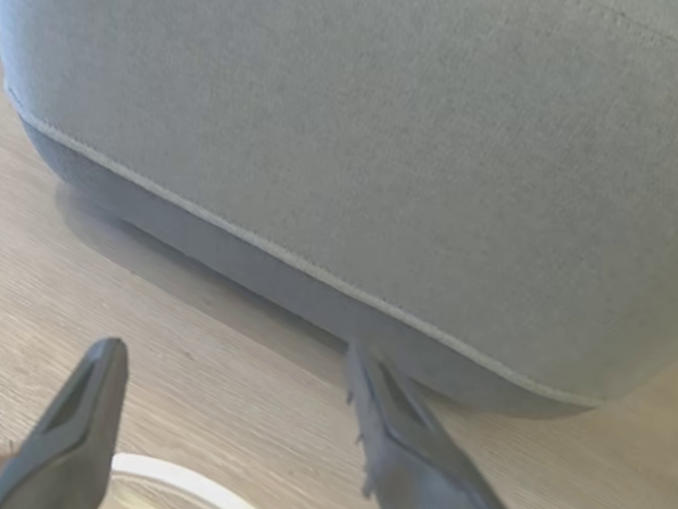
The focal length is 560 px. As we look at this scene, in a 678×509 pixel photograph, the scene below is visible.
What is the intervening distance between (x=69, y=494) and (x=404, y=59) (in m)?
0.317

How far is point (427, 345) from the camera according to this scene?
17.49 inches

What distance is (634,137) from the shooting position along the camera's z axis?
32.9cm

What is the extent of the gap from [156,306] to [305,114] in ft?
0.816

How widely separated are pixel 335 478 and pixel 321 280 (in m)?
0.164

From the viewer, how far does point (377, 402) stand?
0.093 meters

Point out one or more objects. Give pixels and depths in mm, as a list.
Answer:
- grey seat (415, 121): 355 mm

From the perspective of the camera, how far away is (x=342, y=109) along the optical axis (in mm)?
365

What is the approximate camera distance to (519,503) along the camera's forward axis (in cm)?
49.8

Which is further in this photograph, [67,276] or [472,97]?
[67,276]

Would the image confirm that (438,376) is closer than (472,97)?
No

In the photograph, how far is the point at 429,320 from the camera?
423mm

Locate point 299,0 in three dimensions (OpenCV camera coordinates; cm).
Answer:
(-2.5, -15.2, 34.4)

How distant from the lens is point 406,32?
33.7cm

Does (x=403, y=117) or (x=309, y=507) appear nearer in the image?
(x=403, y=117)

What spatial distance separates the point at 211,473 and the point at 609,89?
36.2 cm

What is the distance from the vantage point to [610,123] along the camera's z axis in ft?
1.079

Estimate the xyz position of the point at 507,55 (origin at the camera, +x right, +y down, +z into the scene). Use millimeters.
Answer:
(91, -109, 330)
